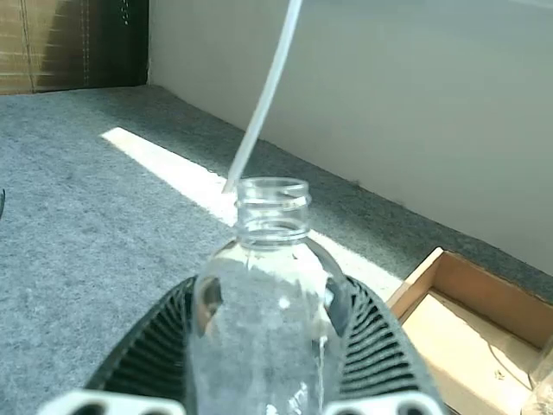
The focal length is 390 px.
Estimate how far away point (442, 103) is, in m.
0.43
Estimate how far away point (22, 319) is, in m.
0.25
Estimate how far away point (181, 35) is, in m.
0.65
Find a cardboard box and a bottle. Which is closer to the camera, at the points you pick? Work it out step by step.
Cardboard box: at (479, 330), depth ≈ 32.3 cm
Bottle: at (244, 313), depth ≈ 10.1 cm
Comparison: 10.1 < 32.3
Closer to the camera: bottle
